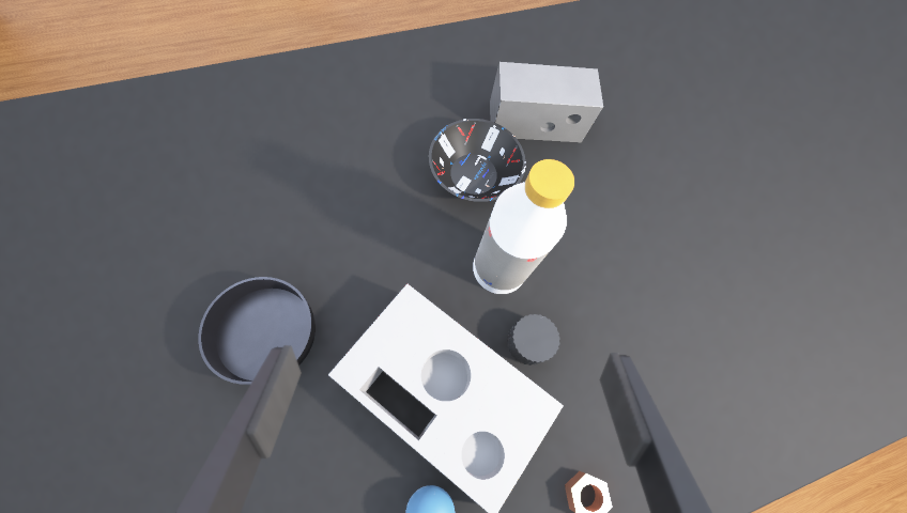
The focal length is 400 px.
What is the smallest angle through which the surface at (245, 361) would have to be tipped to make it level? 0°.
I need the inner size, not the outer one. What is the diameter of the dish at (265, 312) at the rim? 90 millimeters.
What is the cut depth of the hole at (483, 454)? 18 millimeters.
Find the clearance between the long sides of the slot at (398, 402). 24 millimeters.
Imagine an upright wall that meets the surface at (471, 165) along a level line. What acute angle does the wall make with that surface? 90°.
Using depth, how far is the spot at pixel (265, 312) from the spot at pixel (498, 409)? 234 millimeters.
